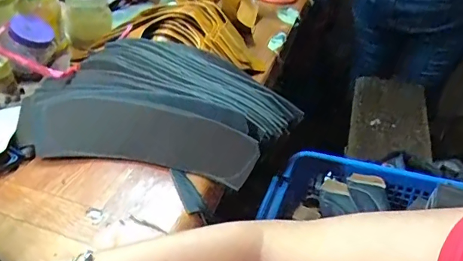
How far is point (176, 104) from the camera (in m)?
0.58
